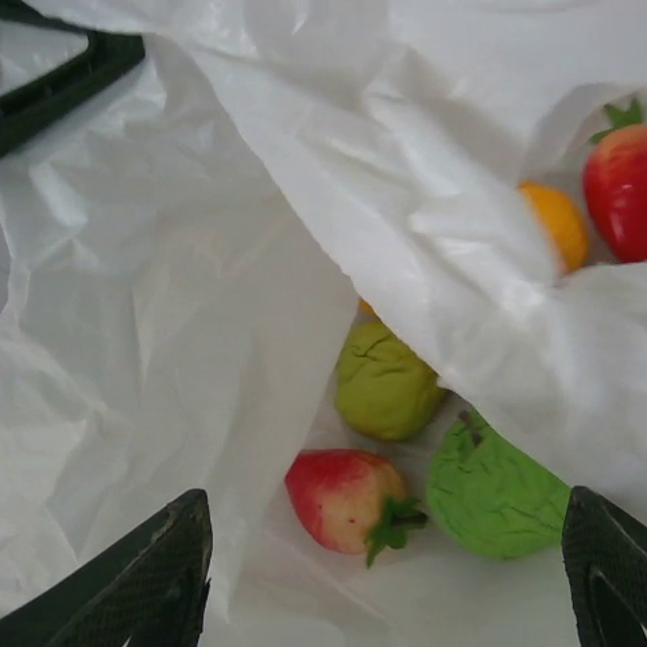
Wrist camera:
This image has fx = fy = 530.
Q1. To find the green apple in the image after spotting the red-and-yellow fruit @ 343,498, should I look right or left?
A1. right

Q2. For a viewer looking at a mirror reflection of this photo, which item sits on the left-hand side, the yellow-green pear or the orange @ 557,223?
A2. the orange

Q3. Shove the orange @ 557,223 toward the yellow-green pear: does it go left or right in this picture?
A3. left

Q4. To slide the strawberry @ 636,188 toward the centre of the photo, which side of it should I push, right or left?
A4. right

Q5. After rotating the image 360 degrees, does the red-and-yellow fruit @ 343,498 appear to the left of the green apple?
A5. yes

Q6. Which side of centre would the strawberry @ 636,188 appear on in a copy of this photo wrongly mirrored left-to-right twice, right or left?
A6. right

